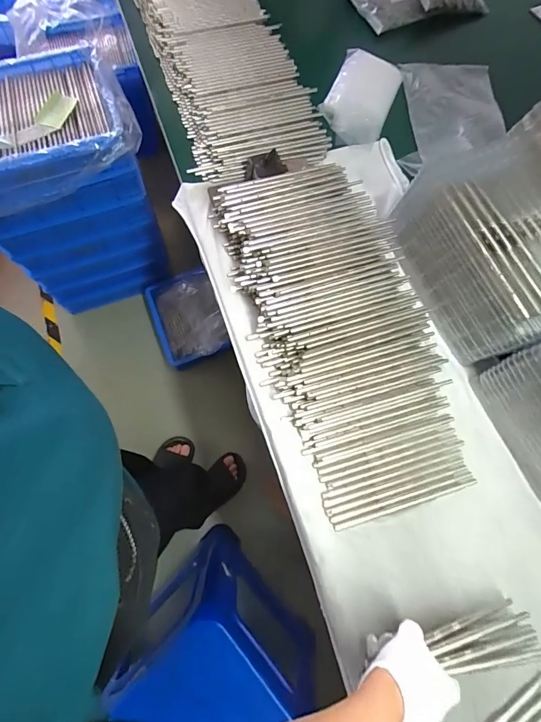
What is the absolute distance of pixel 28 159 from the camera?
68.4cm

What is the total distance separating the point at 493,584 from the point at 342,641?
0.688ft

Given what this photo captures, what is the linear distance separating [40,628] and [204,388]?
45.13 inches

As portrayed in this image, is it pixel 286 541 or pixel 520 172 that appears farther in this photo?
pixel 286 541

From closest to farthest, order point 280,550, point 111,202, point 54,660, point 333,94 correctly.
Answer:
1. point 54,660
2. point 333,94
3. point 111,202
4. point 280,550

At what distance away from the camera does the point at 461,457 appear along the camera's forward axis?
594 millimetres

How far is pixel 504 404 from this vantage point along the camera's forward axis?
581mm

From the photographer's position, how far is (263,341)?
0.598 m

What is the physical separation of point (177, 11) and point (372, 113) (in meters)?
0.472

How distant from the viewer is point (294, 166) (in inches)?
25.70

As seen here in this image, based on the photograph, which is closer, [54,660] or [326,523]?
[54,660]

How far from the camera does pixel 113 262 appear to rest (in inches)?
44.17

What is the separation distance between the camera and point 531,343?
0.504 meters

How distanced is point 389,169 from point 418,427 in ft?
1.591

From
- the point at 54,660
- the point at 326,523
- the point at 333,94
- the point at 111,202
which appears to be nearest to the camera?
the point at 54,660

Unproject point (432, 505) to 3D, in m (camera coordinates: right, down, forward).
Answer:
(0.216, 0.188, 0.574)

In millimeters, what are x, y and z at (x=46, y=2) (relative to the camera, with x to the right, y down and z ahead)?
(-769, -1231, 1081)

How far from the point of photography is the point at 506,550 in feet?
1.876

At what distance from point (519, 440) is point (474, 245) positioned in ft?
0.911

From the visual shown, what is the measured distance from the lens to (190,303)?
1.218 metres

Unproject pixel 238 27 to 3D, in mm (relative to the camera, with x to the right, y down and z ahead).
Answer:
(-67, -701, 700)

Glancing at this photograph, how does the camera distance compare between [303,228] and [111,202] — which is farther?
[111,202]

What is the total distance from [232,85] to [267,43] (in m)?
0.137
